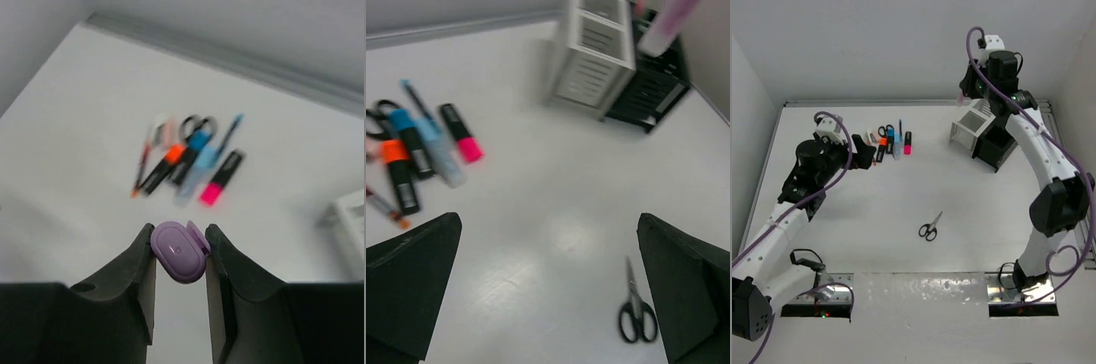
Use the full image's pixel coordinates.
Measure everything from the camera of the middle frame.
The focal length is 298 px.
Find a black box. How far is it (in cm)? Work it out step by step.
Location: (651, 87)
Edge pixels: (637, 124), (678, 37)
Size in pixels = √((678 − 637)² + (124 − 37)²) = 96 px
True size ≈ 17.1 cm
Depth = focal length × true size ÷ size in pixels = 298 × 17.1 ÷ 96 = 53.1 cm
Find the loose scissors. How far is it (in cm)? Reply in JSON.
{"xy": [637, 315], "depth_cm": 40.5}
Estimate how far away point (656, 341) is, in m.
0.40
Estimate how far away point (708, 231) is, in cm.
51.9
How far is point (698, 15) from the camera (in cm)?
72.7
